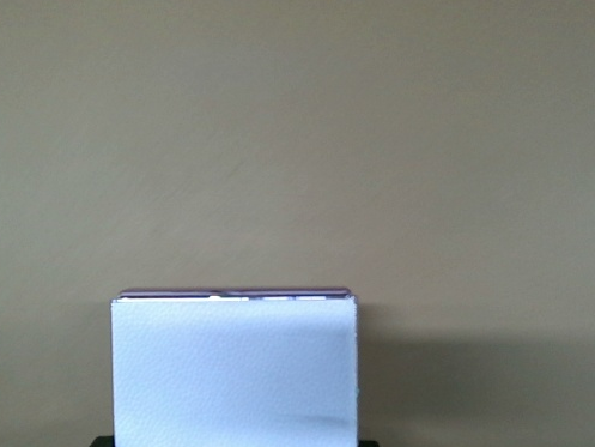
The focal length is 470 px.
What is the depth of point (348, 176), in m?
0.189
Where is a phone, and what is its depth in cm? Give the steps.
Pixel: (236, 381)
Endpoints: (115, 430), (356, 430)
Span in the image = 356 - 115 = 241 px
Physical span ≈ 7.1 cm
Depth = focal length × physical span / span in the image = 470 × 7.1 / 241 = 13.8 cm
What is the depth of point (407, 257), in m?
0.188
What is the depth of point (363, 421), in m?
0.188
